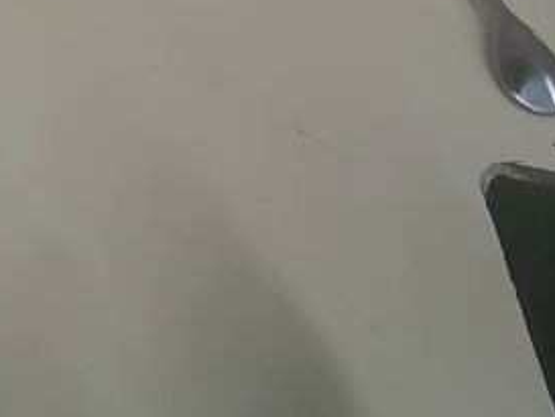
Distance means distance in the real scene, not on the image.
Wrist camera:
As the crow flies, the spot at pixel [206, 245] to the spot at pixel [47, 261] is 2.6 centimeters.
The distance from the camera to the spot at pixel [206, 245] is 13.0 centimeters.
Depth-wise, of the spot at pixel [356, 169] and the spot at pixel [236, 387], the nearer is the spot at pixel [236, 387].
